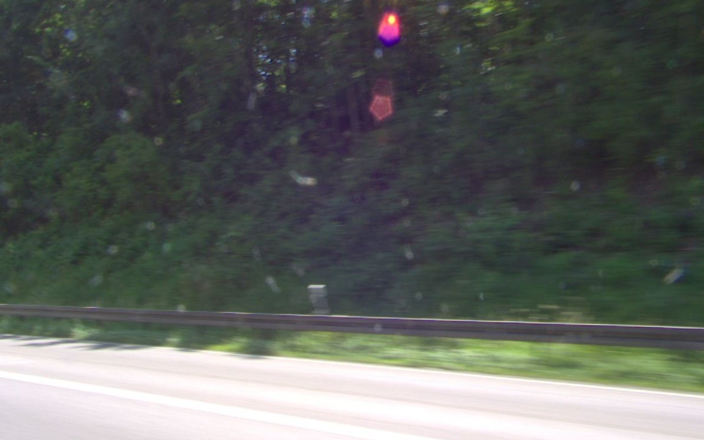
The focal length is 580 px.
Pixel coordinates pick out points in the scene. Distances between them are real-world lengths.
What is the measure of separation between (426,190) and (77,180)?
17762mm

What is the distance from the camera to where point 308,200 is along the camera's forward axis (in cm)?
2154

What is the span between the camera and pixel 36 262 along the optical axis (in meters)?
24.8

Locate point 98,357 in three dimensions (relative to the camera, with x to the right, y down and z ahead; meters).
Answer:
(-4.93, 2.57, 11.06)

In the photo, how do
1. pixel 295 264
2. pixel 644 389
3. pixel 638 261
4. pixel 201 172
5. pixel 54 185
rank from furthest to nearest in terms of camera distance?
pixel 54 185, pixel 201 172, pixel 295 264, pixel 638 261, pixel 644 389

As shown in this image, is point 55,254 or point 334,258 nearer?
point 334,258

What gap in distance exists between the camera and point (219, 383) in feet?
26.9

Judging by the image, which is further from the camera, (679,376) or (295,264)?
(295,264)

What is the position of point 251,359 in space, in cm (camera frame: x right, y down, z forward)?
(-191, 254, 1074)

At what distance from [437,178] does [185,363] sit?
480 inches

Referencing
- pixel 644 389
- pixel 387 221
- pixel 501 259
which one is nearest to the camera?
pixel 644 389

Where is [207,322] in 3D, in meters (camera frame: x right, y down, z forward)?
(-3.29, 2.24, 13.03)

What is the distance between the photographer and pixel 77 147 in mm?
30289

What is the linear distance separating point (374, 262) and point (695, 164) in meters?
9.22

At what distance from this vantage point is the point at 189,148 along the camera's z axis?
2704 centimetres

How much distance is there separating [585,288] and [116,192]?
22.3m

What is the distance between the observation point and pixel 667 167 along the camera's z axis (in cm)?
1634

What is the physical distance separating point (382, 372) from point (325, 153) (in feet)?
56.3

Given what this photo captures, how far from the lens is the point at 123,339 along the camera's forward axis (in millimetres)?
13927

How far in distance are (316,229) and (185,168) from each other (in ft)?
34.5

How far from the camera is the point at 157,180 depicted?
24860mm

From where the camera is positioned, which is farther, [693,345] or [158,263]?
[158,263]

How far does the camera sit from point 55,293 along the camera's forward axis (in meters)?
21.7
